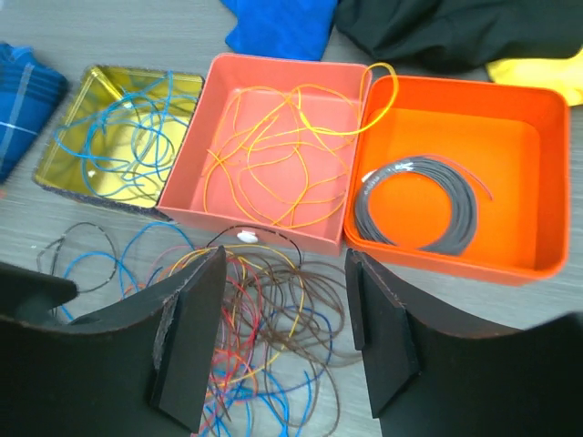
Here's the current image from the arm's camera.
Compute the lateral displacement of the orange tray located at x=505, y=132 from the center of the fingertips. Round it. right by 23 centimeters
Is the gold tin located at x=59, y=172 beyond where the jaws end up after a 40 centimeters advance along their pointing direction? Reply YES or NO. NO
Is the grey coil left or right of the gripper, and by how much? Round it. right by 17 centimeters
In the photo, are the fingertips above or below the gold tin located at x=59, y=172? below
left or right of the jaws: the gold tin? left
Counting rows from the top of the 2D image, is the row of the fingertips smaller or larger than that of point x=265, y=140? larger
